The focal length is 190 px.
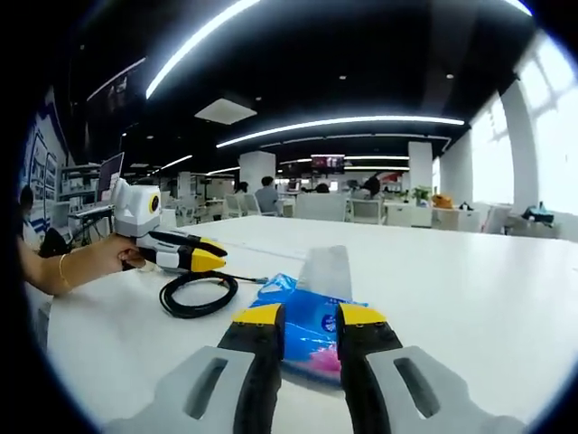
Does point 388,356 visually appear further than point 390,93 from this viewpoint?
No

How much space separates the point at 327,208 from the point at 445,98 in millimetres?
3452

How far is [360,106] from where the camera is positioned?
3.488 m

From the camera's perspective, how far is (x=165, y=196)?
89.05 inches

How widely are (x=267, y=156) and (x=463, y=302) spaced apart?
5.642m

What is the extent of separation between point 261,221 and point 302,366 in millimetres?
1009

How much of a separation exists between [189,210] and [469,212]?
228.91 inches

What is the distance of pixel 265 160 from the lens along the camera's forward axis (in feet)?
17.346

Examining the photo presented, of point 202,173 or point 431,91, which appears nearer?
point 431,91

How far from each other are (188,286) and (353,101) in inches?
163.09

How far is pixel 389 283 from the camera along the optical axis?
1.051 feet

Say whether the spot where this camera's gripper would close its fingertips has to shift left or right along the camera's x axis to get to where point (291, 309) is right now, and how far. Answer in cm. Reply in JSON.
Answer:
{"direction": "left", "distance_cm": 2.6}

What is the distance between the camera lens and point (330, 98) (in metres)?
3.238

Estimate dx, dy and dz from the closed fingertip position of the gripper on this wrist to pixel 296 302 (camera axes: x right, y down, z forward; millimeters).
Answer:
(-21, 18, 32)

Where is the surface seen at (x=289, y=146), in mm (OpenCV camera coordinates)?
(-546, -2238, 5471)

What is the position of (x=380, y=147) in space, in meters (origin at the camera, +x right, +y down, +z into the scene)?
(2.193, -2.176, 5.191)

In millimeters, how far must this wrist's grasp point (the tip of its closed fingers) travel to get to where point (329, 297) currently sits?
29

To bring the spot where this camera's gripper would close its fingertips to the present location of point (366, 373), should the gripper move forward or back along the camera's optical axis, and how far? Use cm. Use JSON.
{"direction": "back", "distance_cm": 7.8}

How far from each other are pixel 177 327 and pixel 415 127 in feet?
18.494

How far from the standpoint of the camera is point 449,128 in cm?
369.6

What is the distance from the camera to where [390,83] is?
249.1 cm

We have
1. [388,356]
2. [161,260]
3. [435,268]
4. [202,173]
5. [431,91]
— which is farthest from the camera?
[202,173]

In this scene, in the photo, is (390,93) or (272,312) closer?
(272,312)

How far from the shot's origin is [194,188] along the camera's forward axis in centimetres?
478.9

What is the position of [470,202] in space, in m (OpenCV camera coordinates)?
(3.614, -0.404, 3.097)

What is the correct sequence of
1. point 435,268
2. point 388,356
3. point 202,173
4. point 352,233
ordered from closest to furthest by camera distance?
point 388,356 → point 435,268 → point 352,233 → point 202,173

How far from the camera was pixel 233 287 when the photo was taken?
0.902 ft
